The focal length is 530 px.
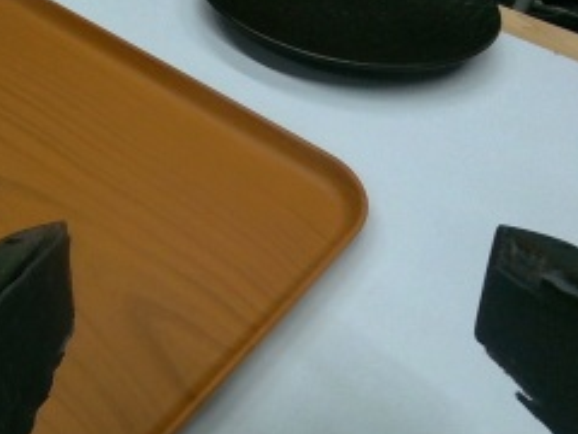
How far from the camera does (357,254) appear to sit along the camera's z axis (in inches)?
9.34

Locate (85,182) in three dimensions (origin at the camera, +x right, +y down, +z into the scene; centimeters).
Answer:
(-9.5, -1.6, 23.5)

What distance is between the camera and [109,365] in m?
0.18

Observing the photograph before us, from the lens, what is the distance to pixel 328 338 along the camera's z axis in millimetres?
205

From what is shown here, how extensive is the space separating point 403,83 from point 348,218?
0.445ft

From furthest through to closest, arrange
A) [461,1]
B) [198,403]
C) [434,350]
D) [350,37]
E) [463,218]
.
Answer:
[461,1]
[350,37]
[463,218]
[434,350]
[198,403]

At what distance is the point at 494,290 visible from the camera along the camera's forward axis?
0.295 ft

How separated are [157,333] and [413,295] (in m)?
0.11

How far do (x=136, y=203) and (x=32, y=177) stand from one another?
0.168ft

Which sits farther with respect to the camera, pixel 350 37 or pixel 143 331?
pixel 350 37

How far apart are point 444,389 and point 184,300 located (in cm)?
10.3

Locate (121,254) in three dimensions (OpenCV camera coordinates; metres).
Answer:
(-0.070, 0.016, 0.211)

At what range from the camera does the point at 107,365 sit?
17.8 centimetres

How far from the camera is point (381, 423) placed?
7.33 inches

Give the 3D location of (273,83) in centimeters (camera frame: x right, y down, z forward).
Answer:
(-1.0, -8.1, 31.9)

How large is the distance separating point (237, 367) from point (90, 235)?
0.282 ft

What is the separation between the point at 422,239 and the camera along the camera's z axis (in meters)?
0.25

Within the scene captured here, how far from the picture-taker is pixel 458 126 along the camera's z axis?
12.51 inches

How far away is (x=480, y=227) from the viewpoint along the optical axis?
0.26 meters

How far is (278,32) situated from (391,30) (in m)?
0.08

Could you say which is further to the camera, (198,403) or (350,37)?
(350,37)

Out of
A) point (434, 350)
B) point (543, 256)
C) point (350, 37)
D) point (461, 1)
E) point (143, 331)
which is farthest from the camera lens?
point (461, 1)

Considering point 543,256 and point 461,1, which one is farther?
point 461,1
